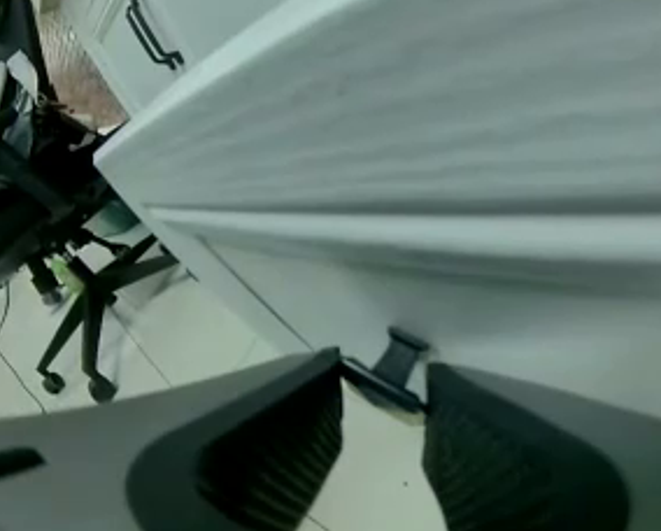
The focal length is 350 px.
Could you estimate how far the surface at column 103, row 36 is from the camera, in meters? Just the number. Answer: 0.50
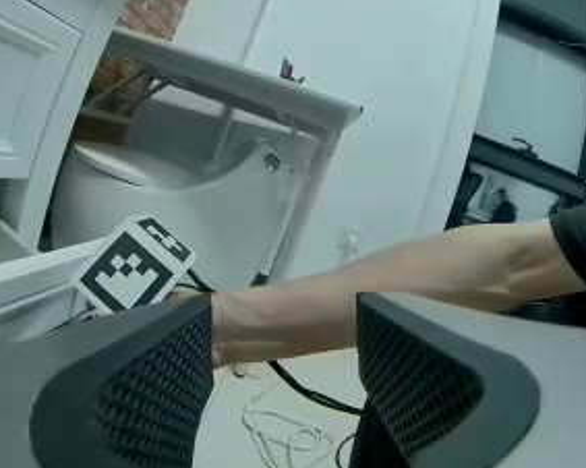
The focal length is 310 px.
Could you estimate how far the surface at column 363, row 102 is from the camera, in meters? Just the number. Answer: 1.13
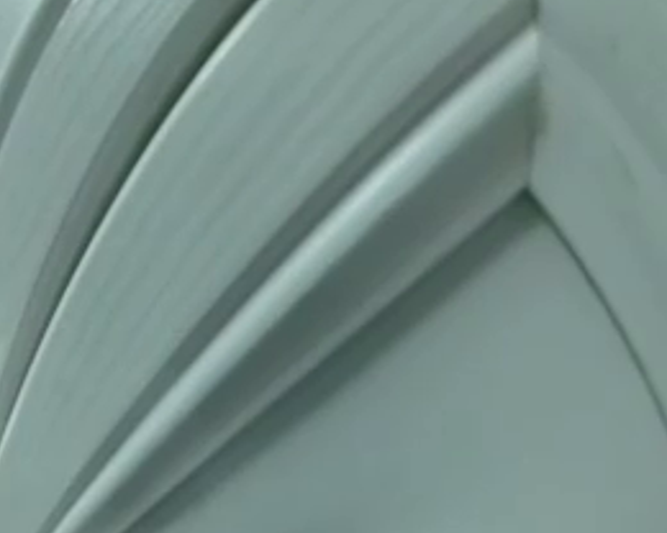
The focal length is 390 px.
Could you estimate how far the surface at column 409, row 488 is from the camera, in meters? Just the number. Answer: 0.07
